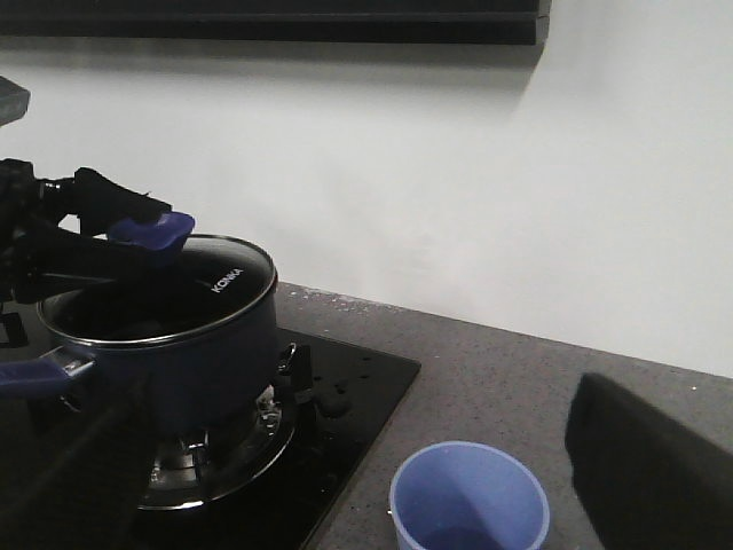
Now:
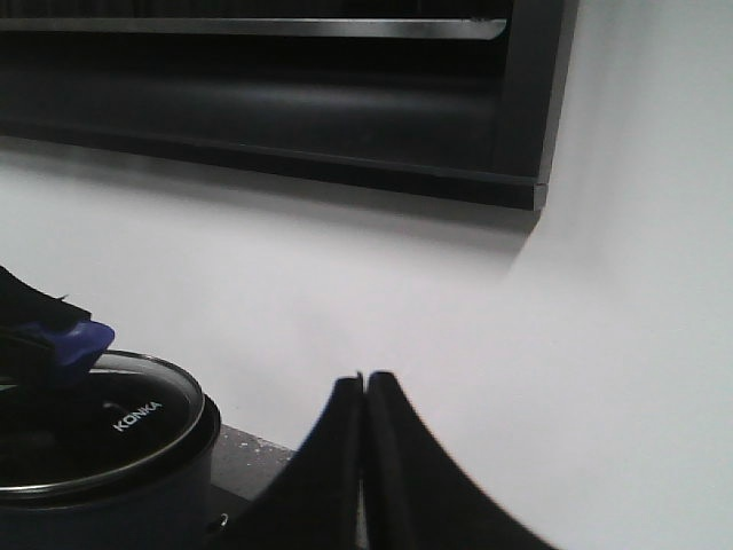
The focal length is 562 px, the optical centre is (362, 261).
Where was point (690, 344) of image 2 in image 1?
[684, 154]
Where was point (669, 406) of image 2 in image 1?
[665, 211]
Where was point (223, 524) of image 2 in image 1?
[293, 351]
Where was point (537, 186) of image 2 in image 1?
[538, 19]
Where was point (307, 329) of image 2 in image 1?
[334, 187]
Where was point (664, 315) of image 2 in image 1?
[661, 131]
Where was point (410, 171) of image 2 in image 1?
[417, 23]
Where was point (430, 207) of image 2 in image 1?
[437, 55]
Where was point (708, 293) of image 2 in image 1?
[701, 105]
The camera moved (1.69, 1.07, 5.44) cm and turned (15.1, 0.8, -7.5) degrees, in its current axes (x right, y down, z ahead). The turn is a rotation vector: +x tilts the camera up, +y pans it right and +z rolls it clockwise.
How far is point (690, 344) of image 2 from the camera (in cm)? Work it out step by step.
In image 1: (684, 154)
Lens distortion: small
Without the rotation = (684, 154) rotated by (-15.1, -0.8, 7.5) degrees = (673, 345)
Disparity in x = 673 − 690 = -17 px
Pixels from centre = 673 − 362 = 311 px
Depth = (focal length × move right − pixels from centre × move ahead) ÷ disparity = (562 × 1.69 − 311 × 5.44) ÷ (-17) = (949.78 − 1691.84) ÷ (-17) = -742.06 ÷ (-17) = 43.7 cm
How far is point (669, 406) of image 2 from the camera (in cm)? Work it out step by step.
In image 1: (665, 211)
Lens distortion: small
Without the rotation = (665, 211) rotated by (-15.1, -0.8, 7.5) degrees = (655, 400)
Disparity in x = 655 − 669 = -14 px
Pixels from centre = 655 − 362 = 293 px
Depth = (focal length × move right − pixels from centre × move ahead) ÷ disparity = (562 × 1.69 − 293 × 5.44) ÷ (-14) = (949.78 − 1593.92) ÷ (-14) = -644.14 ÷ (-14) = 46.0 cm
